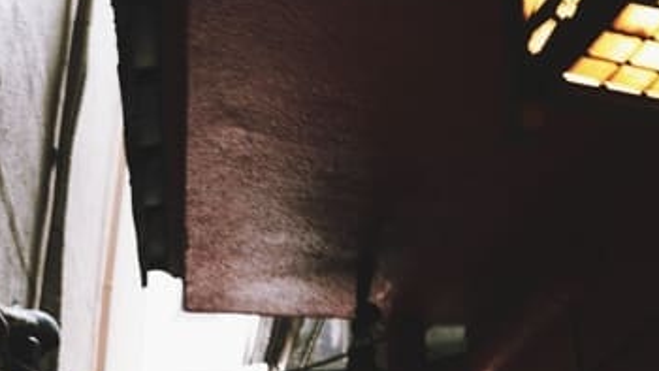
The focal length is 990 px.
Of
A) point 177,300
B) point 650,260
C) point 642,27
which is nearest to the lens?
point 642,27

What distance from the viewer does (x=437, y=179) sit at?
685 cm

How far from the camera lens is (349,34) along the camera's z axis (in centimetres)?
516

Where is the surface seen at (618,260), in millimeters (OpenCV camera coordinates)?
(2152, 563, 7231)

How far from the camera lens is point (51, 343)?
17.8 feet

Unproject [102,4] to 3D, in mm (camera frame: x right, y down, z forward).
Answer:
(-2770, -2240, 12585)

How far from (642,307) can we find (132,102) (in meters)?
3.93

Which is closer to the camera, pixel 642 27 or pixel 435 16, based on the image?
pixel 642 27

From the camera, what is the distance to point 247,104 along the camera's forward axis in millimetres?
5874

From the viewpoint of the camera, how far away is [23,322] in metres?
5.15

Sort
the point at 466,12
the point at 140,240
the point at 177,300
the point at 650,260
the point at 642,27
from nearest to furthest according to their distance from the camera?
the point at 642,27 < the point at 466,12 < the point at 650,260 < the point at 140,240 < the point at 177,300

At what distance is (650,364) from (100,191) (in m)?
9.91

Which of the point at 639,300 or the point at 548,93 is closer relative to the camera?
the point at 548,93

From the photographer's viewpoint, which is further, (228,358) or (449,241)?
(228,358)

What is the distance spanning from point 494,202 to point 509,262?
1.24 m

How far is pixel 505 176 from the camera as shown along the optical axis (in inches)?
266

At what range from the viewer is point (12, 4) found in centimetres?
742

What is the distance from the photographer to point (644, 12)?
8.50 ft

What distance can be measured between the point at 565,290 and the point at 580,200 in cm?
147

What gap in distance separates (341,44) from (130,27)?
1.74 metres

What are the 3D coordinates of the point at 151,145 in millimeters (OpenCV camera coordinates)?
(-1462, -335, 8493)

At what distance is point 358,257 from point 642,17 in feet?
18.9

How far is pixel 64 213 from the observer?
10622 mm
